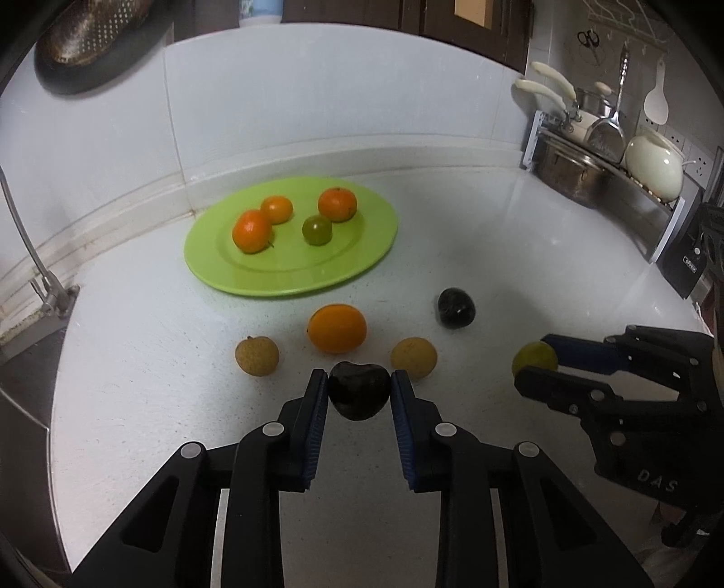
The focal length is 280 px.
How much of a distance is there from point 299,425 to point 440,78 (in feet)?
1.686

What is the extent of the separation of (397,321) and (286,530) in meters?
0.157

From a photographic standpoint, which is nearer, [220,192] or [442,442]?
[442,442]

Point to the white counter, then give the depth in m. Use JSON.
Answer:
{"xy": [520, 253], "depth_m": 0.278}

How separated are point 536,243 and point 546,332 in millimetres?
159

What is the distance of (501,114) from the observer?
42.7cm

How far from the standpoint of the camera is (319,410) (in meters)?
0.094

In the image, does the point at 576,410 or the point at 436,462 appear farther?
the point at 576,410

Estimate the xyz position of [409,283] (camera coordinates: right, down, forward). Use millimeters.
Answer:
(43, -20, 232)

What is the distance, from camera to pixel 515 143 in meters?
0.502

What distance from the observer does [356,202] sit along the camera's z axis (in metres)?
0.278

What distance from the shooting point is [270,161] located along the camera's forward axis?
32.9cm

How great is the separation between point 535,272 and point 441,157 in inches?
11.96

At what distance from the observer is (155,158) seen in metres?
0.247

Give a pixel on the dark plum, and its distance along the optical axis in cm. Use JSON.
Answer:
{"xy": [359, 396], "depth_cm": 11.1}

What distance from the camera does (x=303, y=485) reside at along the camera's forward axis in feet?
0.211

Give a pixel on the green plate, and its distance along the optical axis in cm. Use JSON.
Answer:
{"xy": [362, 267], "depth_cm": 21.4}

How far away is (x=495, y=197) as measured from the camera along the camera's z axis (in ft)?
1.254

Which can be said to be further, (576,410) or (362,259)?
(362,259)

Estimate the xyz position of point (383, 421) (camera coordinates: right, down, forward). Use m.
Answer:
(0.014, 0.066, 0.151)

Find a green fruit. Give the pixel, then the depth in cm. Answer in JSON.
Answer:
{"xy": [316, 229], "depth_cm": 24.1}
